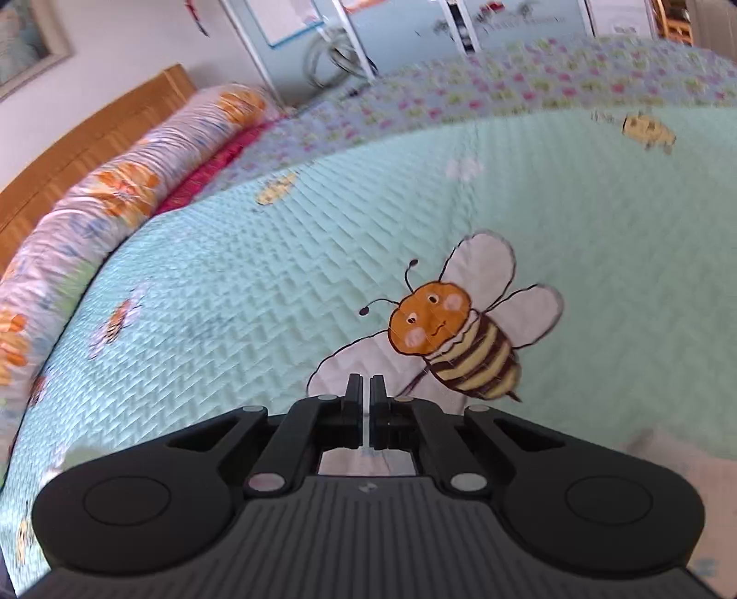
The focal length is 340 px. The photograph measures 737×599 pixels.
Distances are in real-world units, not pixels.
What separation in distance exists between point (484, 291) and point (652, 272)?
0.13 metres

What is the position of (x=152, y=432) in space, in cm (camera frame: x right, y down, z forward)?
(-21.8, 13.1, 27.4)

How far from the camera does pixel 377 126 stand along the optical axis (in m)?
0.62

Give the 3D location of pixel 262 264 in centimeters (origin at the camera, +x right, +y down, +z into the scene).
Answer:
(-12.9, -4.4, 39.6)

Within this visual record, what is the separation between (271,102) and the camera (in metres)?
1.19

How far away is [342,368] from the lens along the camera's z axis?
24.0 centimetres

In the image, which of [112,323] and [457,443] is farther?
[112,323]

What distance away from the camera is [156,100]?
3.715 ft

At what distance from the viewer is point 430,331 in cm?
23.3

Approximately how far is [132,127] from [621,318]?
1.64 metres

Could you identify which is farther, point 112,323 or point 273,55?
point 273,55

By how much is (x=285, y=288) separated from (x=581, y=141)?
1.265 feet

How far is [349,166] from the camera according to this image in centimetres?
50.7

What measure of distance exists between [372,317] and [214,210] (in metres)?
0.54

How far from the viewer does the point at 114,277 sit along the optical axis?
656 millimetres

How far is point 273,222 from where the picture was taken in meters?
0.47

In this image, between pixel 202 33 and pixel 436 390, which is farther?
pixel 202 33
